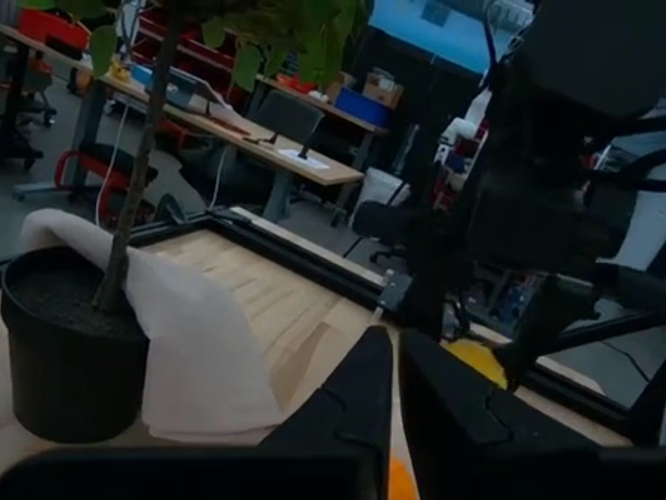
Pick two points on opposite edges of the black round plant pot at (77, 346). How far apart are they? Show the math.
True size ≈ 9.1 cm
Opposite edges: (9, 353), (145, 336)
Apparent size = √((145 - 9)² + (353 - 336)²) = 137 px
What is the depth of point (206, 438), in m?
0.31
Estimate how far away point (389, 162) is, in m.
4.93
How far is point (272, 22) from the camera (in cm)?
29.0
